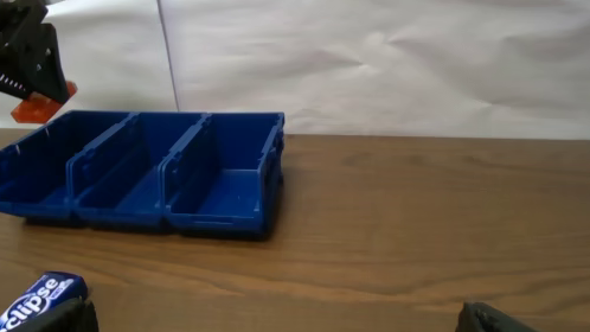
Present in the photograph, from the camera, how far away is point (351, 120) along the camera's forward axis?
0.592m

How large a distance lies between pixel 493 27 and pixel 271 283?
428 millimetres

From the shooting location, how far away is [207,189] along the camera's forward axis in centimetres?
46.3

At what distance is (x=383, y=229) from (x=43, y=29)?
1.247 feet

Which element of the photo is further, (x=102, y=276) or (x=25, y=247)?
(x=25, y=247)

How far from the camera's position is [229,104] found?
60.6cm

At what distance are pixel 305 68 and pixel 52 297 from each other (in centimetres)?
41.9

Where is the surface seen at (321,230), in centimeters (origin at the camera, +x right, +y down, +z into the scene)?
(2.7, 6.7, 40.2)

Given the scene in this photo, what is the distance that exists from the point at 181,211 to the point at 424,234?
247 millimetres

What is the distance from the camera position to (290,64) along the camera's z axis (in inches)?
22.24

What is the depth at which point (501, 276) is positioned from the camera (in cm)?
33.7

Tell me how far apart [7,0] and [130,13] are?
229 millimetres

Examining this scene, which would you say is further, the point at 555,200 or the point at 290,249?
the point at 555,200

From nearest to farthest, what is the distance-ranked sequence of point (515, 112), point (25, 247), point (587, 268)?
1. point (587, 268)
2. point (25, 247)
3. point (515, 112)

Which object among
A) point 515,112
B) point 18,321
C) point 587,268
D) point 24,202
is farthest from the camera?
point 515,112

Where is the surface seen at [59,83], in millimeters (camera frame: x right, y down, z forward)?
(-242, -85, 392)

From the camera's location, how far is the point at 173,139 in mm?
513

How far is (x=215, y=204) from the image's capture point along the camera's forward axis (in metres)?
0.445

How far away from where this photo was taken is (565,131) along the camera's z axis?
1.835ft

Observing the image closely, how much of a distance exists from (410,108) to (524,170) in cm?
16.8

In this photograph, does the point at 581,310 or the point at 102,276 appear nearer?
the point at 581,310

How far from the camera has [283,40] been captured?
0.552m

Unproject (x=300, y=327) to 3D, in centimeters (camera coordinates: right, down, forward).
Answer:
(0.4, 12.5, 29.4)
